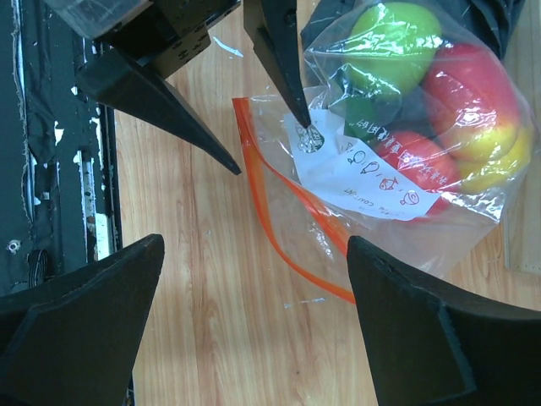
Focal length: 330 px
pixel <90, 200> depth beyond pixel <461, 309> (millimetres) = 229
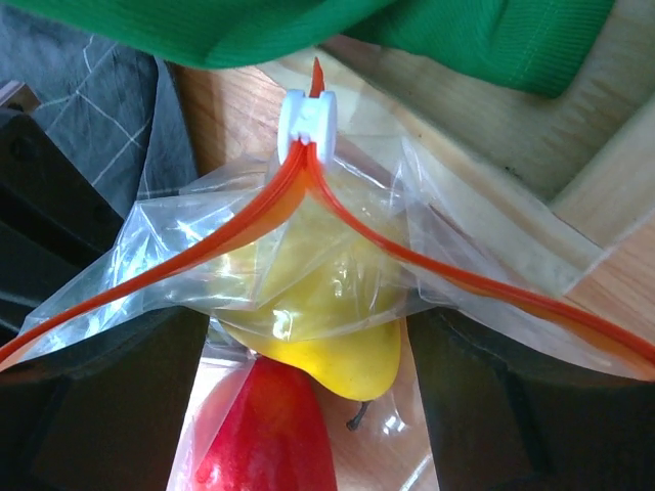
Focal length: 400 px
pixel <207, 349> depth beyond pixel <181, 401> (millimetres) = 46
